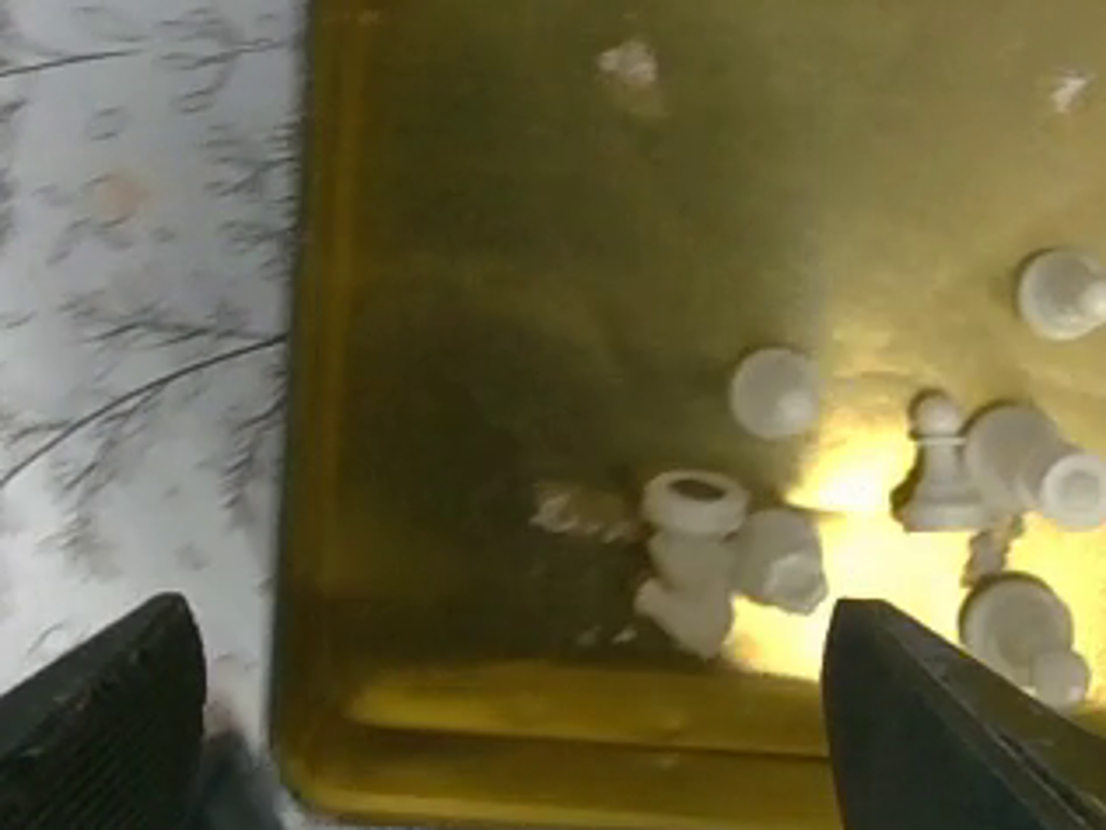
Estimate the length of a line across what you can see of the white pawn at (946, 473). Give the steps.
Actual span ≈ 2.4 cm
Endpoints: (946, 397), (946, 530)
Span in pixels = 530 - 397 = 133 px
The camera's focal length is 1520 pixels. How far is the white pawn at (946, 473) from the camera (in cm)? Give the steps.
Depth = focal length · actual span / span in pixels = 1520 · 2.4 / 133 = 27.4 cm
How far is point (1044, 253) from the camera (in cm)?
26.5
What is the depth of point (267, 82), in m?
0.268
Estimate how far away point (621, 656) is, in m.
0.278
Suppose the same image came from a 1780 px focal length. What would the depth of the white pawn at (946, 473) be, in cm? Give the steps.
Depth = focal length · actual span / span in pixels = 1780 · 2.4 / 133 = 32.1 cm
